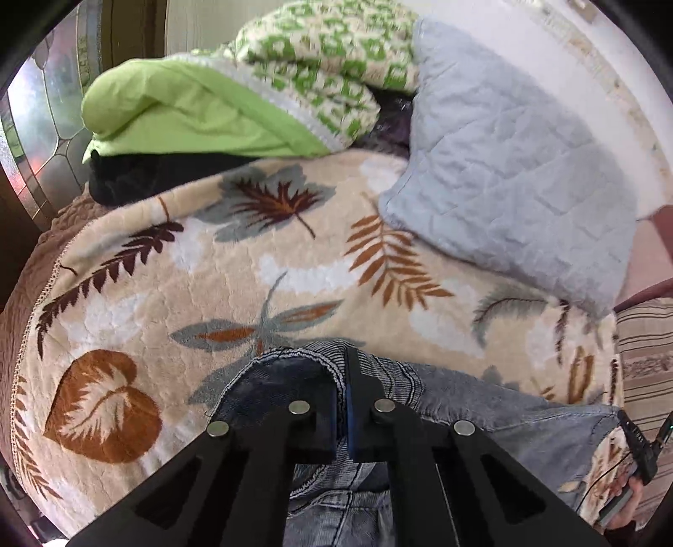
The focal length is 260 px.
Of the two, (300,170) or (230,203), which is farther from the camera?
(300,170)

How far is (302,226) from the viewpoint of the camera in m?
0.298

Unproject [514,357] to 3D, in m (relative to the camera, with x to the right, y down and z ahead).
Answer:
(0.260, 0.098, 0.301)

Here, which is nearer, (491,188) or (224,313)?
(224,313)

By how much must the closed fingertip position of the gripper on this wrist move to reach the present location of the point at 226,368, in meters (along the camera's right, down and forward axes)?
(-0.096, 0.035, 0.076)

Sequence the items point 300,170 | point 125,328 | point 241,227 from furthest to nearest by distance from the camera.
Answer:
point 300,170
point 241,227
point 125,328

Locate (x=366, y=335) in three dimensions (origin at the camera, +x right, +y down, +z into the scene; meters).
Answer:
(0.031, 0.046, 0.256)

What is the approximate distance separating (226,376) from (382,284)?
190mm

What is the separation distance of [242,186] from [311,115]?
126 millimetres

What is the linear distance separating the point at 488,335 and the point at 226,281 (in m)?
0.332

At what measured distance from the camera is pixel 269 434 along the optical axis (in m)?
0.066

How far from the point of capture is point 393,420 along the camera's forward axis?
7.1 centimetres

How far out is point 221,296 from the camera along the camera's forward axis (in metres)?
0.236

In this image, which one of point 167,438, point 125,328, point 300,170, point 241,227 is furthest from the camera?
point 300,170

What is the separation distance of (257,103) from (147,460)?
382mm

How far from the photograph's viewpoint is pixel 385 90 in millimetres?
323

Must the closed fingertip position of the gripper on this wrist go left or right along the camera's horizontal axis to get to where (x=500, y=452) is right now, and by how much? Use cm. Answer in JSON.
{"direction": "right", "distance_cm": 4.9}

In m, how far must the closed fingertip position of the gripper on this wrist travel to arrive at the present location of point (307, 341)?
0.111

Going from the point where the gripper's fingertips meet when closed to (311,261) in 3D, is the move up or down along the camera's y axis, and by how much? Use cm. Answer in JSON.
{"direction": "up", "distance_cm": 6.5}

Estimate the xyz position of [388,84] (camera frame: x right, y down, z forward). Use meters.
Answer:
(0.084, -0.322, 0.305)

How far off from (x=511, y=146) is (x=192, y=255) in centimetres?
43.6

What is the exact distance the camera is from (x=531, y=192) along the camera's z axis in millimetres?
280

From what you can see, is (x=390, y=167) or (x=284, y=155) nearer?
(x=284, y=155)

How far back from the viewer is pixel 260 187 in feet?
0.998

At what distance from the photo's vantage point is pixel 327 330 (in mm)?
247

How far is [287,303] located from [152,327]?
139 mm

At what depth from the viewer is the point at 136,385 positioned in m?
0.168
